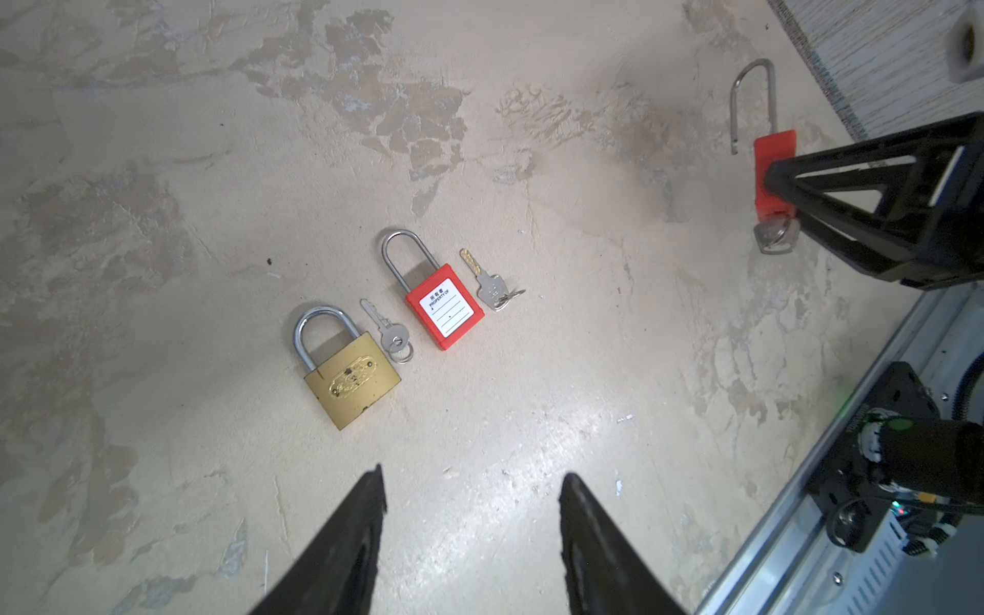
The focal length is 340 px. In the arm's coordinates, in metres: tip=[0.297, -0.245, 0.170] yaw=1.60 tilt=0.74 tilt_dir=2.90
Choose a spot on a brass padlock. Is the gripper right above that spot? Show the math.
Brass padlock: at (351, 380)
Going straight down, the gripper lands at: (415, 430)
Error right in the image ~ -0.043 m
Error up in the image ~ 0.032 m
Image right, in the arm's axes = (cos(yaw), sin(yaw)) = (cos(1.60), sin(1.60)) = (-0.029, 1.000)
Image up, in the arm's axes = (-sin(yaw), cos(yaw)) = (-1.000, -0.029)
Move = error right * image right + error up * image up = -0.043 * (-0.029, 1.000) + 0.032 * (-1.000, -0.029) = (-0.031, -0.044) m
New position = tip + move = (0.297, -0.245) + (-0.031, -0.044) = (0.266, -0.289) m
Length of the move = sqrt((-0.031)**2 + (-0.044)**2) = 0.054 m
Lined up (within 0.02 m)? 0.054 >= 0.02, so no
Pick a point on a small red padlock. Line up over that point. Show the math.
Small red padlock: at (446, 312)
Going straight down, the gripper lands at: (415, 430)
Error right in the image ~ 0.016 m
Error up in the image ~ 0.075 m
Image right, in the arm's axes = (cos(yaw), sin(yaw)) = (cos(1.60), sin(1.60)) = (-0.029, 1.000)
Image up, in the arm's axes = (-sin(yaw), cos(yaw)) = (-1.000, -0.029)
Move = error right * image right + error up * image up = 0.016 * (-0.029, 1.000) + 0.075 * (-1.000, -0.029) = (-0.075, 0.014) m
New position = tip + move = (0.297, -0.245) + (-0.075, 0.014) = (0.222, -0.231) m
Length of the move = sqrt((-0.075)**2 + 0.014**2) = 0.076 m
Lined up already (within 0.02 m)? 0.076 >= 0.02, so no
